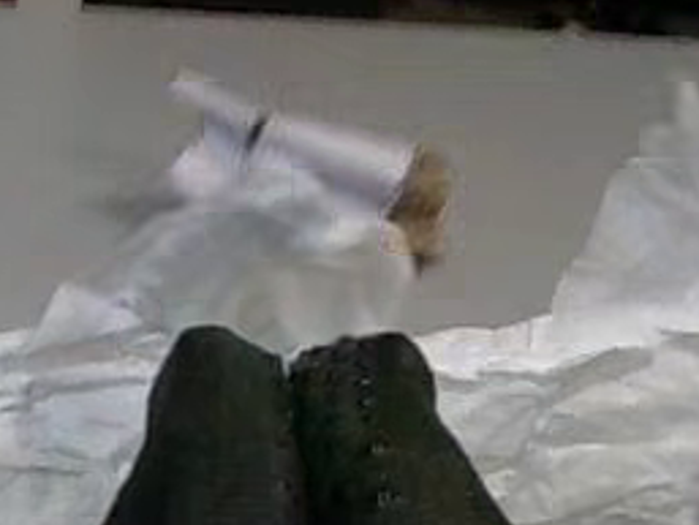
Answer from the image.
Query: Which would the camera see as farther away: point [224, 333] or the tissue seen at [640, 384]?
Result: The tissue seen at [640, 384], by depth.
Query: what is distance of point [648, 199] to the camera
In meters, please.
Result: I'd estimate 0.152 meters.
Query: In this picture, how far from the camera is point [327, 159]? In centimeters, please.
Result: Approximately 38.1 centimeters.
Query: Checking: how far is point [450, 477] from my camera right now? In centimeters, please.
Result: Close to 7.5 centimeters.
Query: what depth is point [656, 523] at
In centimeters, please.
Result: The camera is 13.7 centimeters from point [656, 523].
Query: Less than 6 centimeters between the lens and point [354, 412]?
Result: No.
